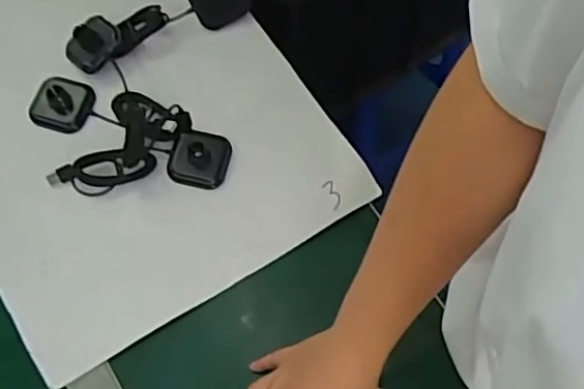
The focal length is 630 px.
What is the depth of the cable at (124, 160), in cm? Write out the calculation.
Opposite edges: (47, 180), (190, 119)
Real size ≈ 15.9 cm
Size in pixels = sqrt((190 - 47)^2 + (180 - 119)^2) = 155 px
Distance from the camera = focal length * real size / size in pixels = 630 * 15.9 / 155 = 64.6 cm
